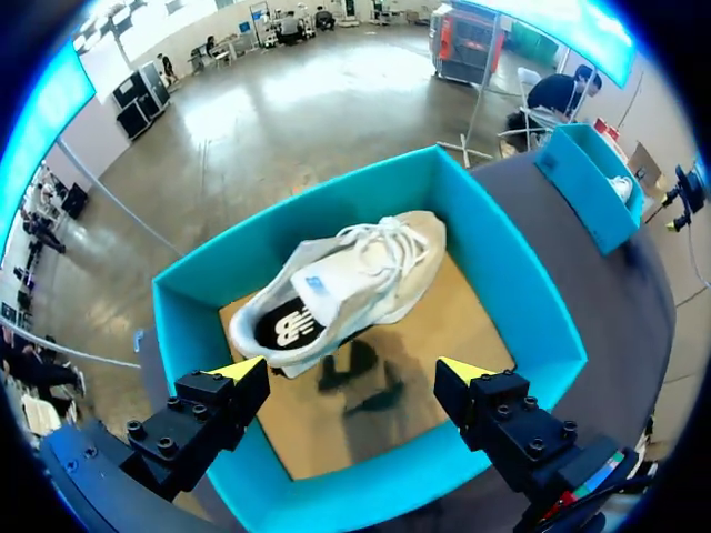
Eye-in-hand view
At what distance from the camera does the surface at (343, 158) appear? 1.556 meters
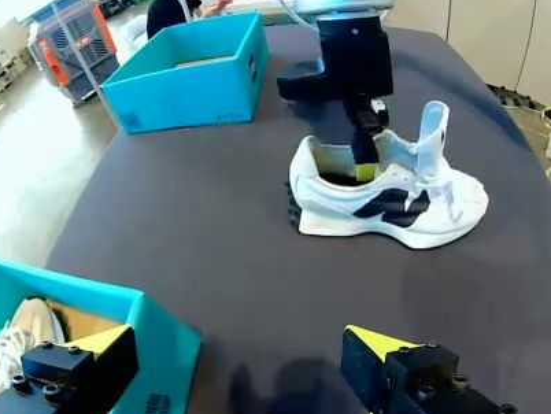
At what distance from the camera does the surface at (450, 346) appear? 0.271 meters
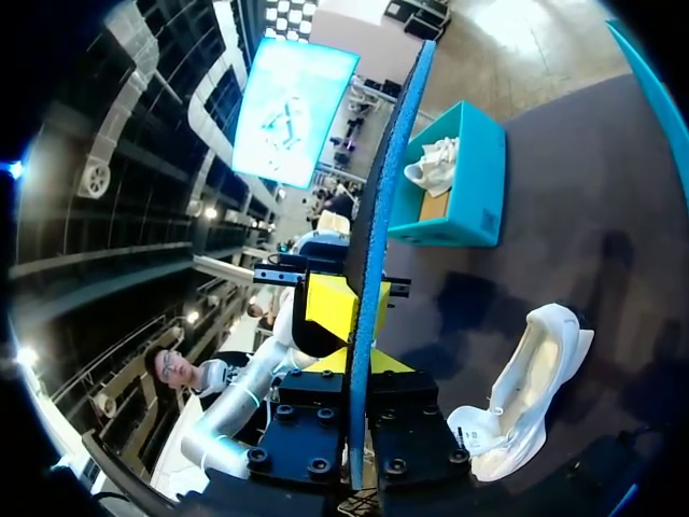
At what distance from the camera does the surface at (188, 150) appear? 3.488 meters
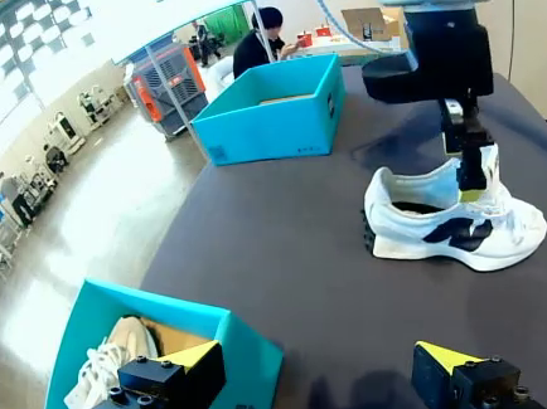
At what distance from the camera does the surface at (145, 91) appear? 2.680 meters
